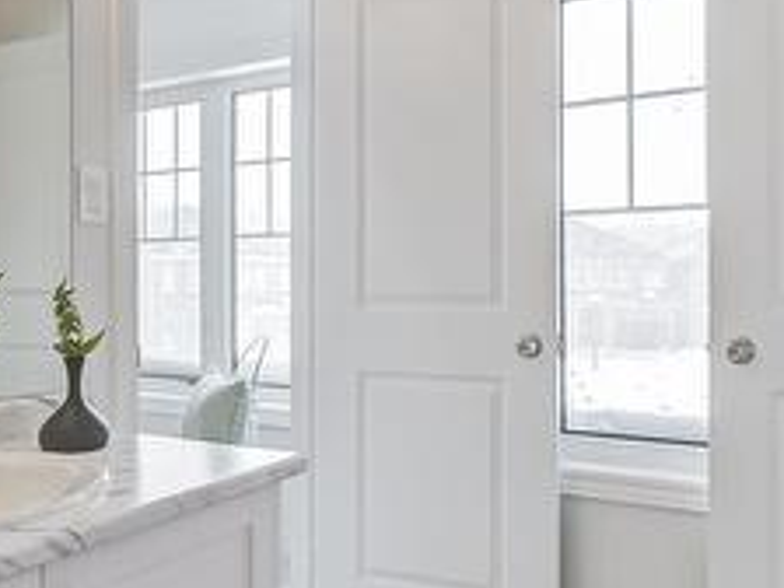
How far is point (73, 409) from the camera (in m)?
1.475
